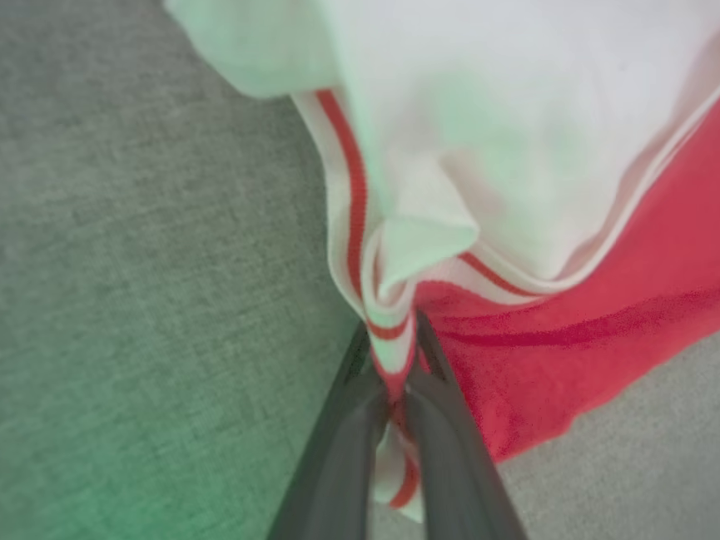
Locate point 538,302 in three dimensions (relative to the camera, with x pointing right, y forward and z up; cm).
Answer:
(4.6, 10.2, -0.8)

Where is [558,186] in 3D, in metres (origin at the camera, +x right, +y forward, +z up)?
(0.049, 0.096, 0.021)

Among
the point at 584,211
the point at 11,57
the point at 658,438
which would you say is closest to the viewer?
the point at 11,57

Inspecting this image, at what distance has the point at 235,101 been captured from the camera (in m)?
0.083

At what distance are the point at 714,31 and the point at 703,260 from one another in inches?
2.77

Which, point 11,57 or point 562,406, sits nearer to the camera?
point 11,57

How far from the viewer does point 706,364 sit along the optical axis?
0.128 m

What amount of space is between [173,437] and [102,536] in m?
0.024

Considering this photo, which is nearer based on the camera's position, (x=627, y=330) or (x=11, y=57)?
(x=11, y=57)

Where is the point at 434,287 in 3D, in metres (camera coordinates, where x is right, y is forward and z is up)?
(0.017, 0.092, -0.004)

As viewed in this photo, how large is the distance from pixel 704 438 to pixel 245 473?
0.518ft

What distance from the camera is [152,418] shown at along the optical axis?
86mm

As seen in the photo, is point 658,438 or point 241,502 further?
point 658,438

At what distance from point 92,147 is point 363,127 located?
0.051 meters

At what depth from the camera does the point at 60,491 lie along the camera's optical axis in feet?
0.277

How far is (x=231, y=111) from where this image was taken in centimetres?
8.3

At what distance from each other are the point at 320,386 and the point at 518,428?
0.174ft

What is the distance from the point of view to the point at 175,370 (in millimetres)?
86

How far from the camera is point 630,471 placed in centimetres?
12.6

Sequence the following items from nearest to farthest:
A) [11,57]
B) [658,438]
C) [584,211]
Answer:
[11,57], [584,211], [658,438]

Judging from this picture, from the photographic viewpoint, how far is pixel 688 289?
115mm

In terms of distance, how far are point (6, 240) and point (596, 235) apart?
13.0cm

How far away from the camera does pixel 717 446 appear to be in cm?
14.0
